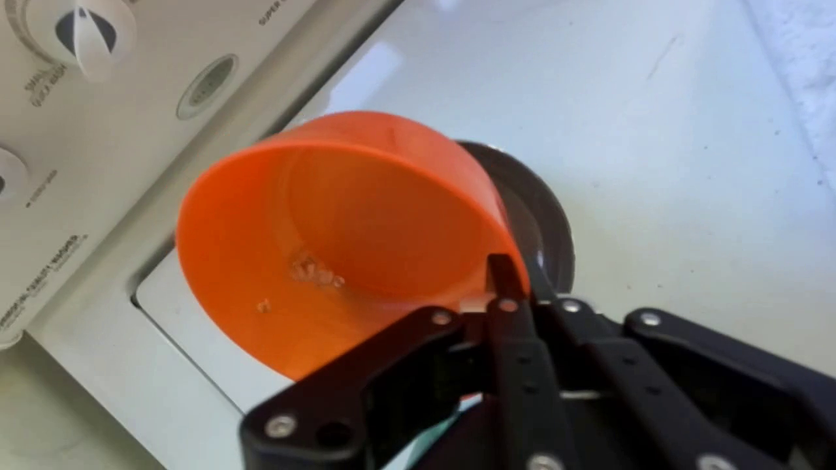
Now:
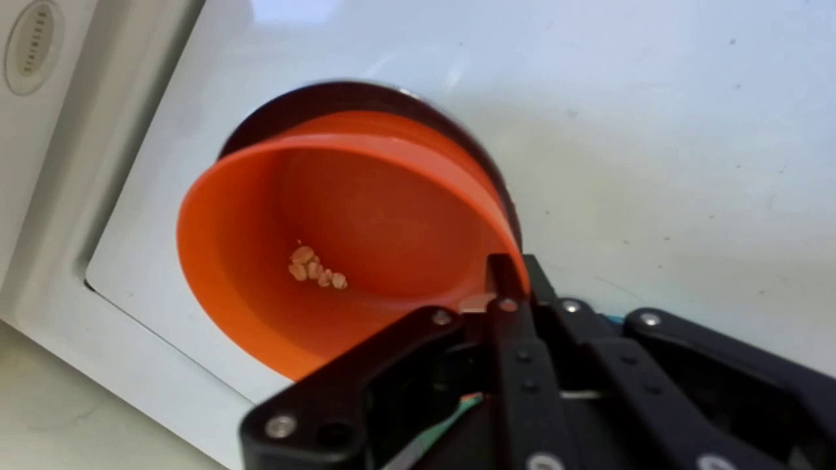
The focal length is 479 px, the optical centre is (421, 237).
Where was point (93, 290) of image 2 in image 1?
[138, 306]
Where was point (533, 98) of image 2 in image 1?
[565, 177]
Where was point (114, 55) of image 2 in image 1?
[247, 106]
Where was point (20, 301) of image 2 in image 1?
[54, 316]
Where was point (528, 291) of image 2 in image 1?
on the gripper
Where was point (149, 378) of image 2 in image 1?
[162, 403]
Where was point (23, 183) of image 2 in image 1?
[134, 193]
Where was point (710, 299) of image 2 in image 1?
hidden
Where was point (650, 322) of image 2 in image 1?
on the gripper
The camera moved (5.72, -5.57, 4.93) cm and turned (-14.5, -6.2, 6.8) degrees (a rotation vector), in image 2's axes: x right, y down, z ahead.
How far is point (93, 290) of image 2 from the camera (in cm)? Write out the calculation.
In image 1: (138, 306)
Lens distortion: small
With the camera's turn undone = (138, 306) rotated by (14.5, 6.2, -6.8) degrees = (209, 212)
Shift in x = 209 − 93 = 116 px
Pixels from centre = 209 − 421 = -212 px
Depth = (focal length × move right − pixels from centre × move ahead) ÷ shift = (479 × 5.72 − (-212) × 4.93) ÷ 116 = (2739.88 − (-1045.16)) ÷ 116 = 3785.04 ÷ 116 = 32.6 cm
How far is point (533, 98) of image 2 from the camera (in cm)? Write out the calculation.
In image 1: (565, 177)
Lens distortion: small
With the camera's turn undone = (565, 177) rotated by (14.5, 6.2, -6.8) degrees = (620, 19)
Shift in x = 620 − 533 = 87 px
Pixels from centre = 620 − 421 = 199 px
Depth = (focal length × move right − pixels from centre × move ahead) ÷ shift = (479 × 5.72 − 199 × 4.93) ÷ 87 = (2739.88 − 981.07) ÷ 87 = 1758.81 ÷ 87 = 20.2 cm
